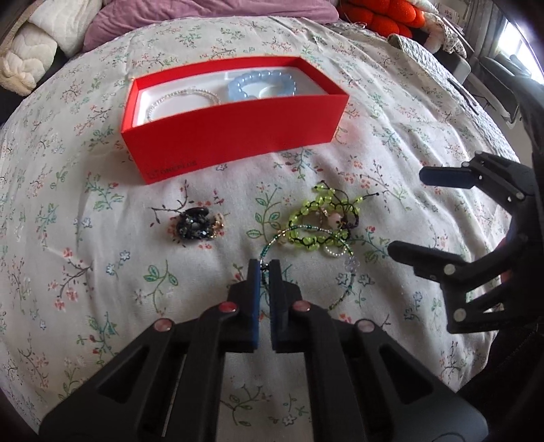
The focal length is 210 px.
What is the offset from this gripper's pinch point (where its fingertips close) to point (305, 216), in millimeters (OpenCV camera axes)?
(31, -33, 20)

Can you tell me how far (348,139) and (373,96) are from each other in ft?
0.500

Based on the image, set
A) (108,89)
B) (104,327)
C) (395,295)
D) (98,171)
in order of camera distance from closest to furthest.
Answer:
(104,327)
(395,295)
(98,171)
(108,89)

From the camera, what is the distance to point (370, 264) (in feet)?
0.443

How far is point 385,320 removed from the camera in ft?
0.373

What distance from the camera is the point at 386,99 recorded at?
259 mm

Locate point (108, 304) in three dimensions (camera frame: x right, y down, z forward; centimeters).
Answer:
(-10.4, 6.1, 10.3)

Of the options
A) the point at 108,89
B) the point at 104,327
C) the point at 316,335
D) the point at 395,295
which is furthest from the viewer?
the point at 108,89

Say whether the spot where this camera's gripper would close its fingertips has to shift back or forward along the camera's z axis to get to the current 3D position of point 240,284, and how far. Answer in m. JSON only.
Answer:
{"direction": "back", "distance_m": 0.033}

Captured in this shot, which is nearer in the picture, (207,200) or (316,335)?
(316,335)

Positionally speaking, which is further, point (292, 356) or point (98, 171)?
point (98, 171)

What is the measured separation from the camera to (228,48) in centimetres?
26.1

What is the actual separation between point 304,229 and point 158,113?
148 millimetres

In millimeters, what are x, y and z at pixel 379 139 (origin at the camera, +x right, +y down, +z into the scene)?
(132, -84, 199)

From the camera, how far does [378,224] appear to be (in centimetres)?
14.9

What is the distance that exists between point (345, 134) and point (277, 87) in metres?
0.085

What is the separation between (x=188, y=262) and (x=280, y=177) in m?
0.093

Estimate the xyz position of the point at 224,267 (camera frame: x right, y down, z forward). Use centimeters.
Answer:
(-2.5, 3.4, 12.9)

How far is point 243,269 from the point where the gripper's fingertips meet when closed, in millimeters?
12

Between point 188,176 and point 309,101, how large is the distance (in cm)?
11.1

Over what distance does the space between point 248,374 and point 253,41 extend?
43.8 cm

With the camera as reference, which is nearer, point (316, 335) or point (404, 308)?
point (316, 335)

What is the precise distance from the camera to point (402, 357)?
45mm

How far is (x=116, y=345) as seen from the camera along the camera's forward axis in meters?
0.091

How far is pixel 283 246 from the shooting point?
141 millimetres

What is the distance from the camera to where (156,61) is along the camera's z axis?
9.01 inches

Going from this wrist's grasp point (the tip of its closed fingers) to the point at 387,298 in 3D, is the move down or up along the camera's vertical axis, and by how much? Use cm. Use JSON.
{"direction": "down", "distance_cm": 2.6}
